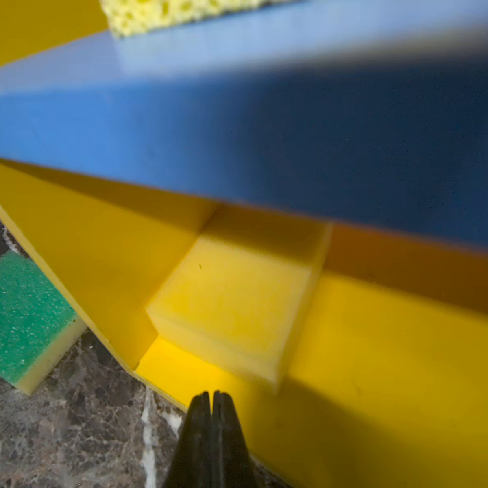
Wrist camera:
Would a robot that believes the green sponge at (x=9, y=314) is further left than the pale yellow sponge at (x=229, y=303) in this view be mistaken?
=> no
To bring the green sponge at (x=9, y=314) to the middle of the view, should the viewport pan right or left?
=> left
